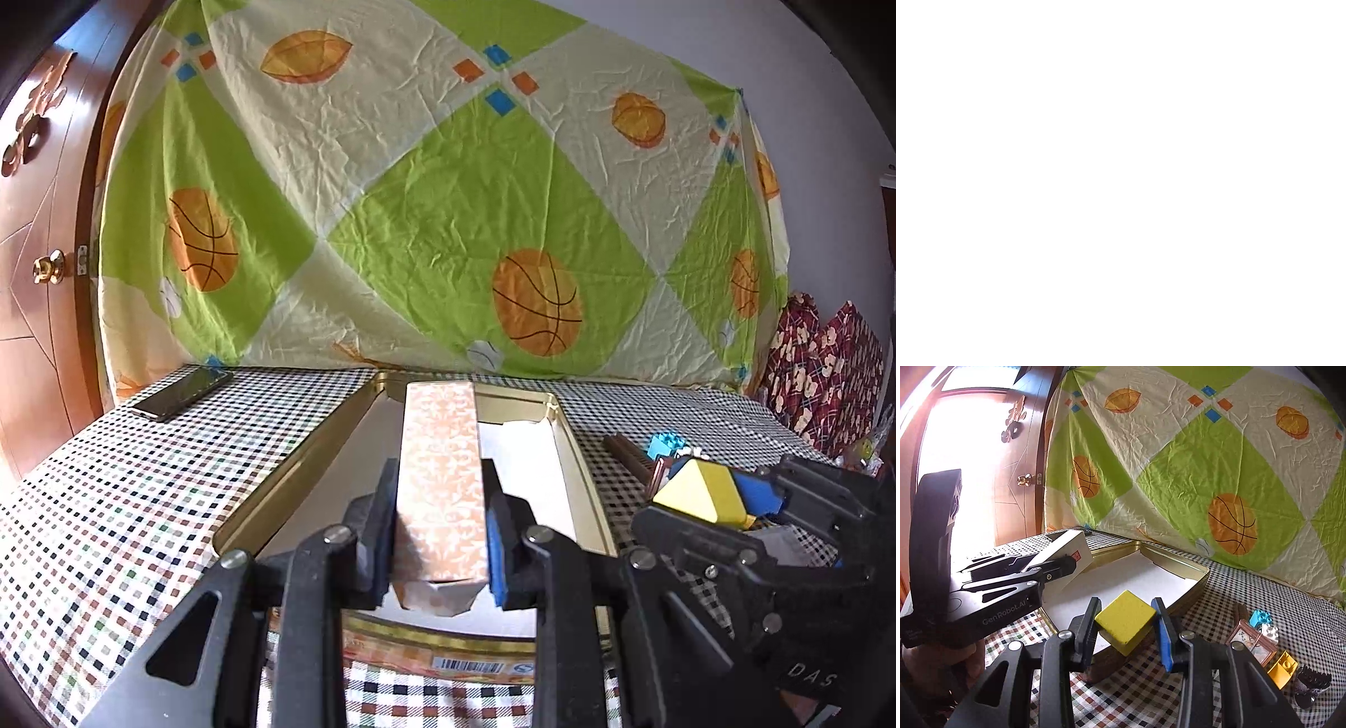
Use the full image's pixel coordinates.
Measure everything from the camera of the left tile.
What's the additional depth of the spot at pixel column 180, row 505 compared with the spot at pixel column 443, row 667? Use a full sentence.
Seen from the camera, the spot at pixel column 180, row 505 lies further off than the spot at pixel column 443, row 667 by about 85 millimetres.
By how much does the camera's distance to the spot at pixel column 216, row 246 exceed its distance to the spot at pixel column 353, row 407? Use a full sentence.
Subtracting the depth of the spot at pixel column 353, row 407 from that of the spot at pixel column 216, row 246 gives 82 millimetres.
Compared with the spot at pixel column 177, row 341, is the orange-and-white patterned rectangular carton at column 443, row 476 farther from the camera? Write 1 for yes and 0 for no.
0
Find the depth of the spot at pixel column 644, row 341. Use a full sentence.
The distance from the camera to the spot at pixel column 644, row 341 comes out to 529 millimetres.
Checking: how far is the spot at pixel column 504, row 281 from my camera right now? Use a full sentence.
The depth of the spot at pixel column 504, row 281 is 466 millimetres.
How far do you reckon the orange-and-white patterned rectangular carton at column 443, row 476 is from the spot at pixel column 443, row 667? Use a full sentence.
The estimated distance from the spot at pixel column 443, row 667 to the orange-and-white patterned rectangular carton at column 443, row 476 is 95 millimetres.
